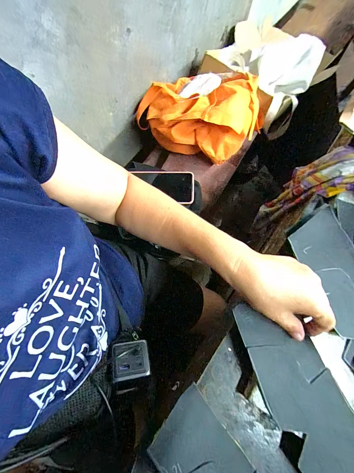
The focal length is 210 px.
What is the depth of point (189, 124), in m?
0.477
